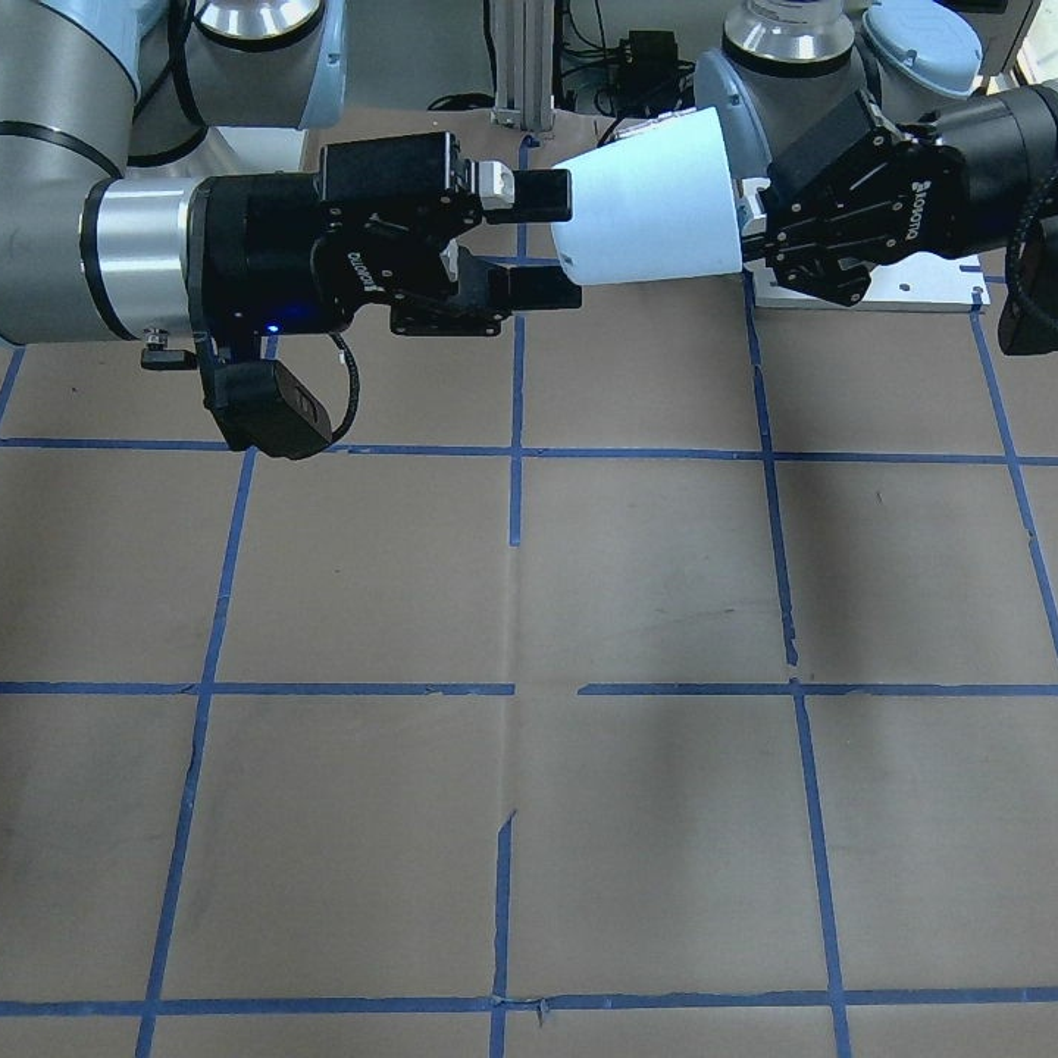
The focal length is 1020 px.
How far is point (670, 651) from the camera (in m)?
0.873
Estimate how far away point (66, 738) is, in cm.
81.4
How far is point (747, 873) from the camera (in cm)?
79.0
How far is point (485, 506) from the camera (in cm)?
94.0
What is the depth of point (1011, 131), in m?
0.485
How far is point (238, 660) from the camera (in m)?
0.857
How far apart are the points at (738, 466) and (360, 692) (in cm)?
40.6
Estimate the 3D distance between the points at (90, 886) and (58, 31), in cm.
58.0
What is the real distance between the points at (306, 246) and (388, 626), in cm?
46.5
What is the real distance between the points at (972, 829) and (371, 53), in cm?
212.8
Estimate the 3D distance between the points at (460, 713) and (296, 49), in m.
0.596
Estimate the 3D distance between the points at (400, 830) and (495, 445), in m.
0.368
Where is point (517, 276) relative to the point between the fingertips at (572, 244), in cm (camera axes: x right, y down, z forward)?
-2.9, 0.4, 4.5
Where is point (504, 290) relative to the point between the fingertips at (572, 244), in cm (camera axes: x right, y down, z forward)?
-3.6, 1.1, 4.5
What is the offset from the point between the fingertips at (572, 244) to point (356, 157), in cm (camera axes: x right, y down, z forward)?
-8.9, -1.8, -6.4
